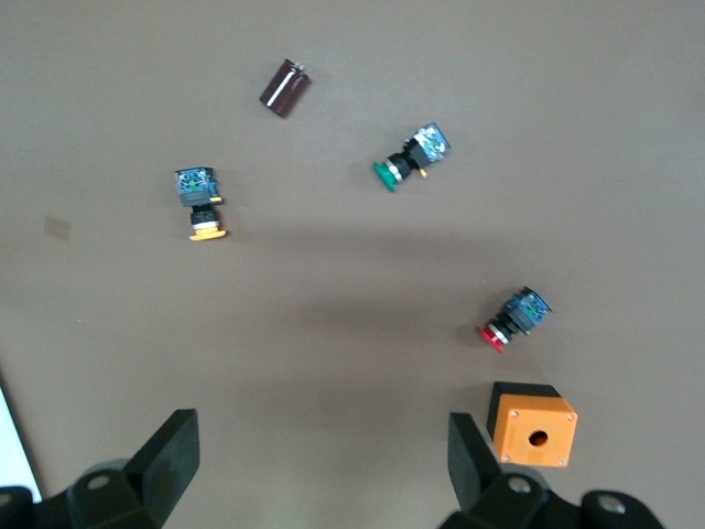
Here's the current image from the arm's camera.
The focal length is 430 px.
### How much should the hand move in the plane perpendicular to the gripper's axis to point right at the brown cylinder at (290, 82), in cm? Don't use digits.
left by five centimetres; up by twenty-two centimetres

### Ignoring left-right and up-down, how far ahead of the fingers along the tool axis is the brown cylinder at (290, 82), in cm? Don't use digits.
thirty centimetres

